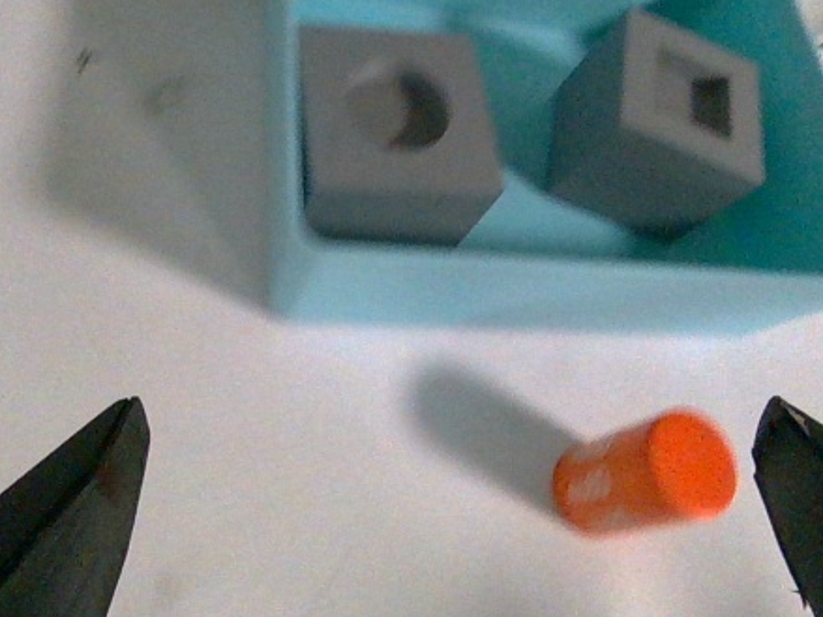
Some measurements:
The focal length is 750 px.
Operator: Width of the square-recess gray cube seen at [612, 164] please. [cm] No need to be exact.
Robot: 13 cm
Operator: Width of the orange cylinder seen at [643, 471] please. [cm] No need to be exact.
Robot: 4 cm
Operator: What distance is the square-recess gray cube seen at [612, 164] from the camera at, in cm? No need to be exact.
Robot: 41 cm
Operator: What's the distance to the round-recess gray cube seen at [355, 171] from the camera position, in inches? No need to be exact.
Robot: 13 in
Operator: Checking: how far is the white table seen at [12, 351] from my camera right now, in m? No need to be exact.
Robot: 0.33 m
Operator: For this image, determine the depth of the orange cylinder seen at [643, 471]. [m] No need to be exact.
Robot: 0.31 m
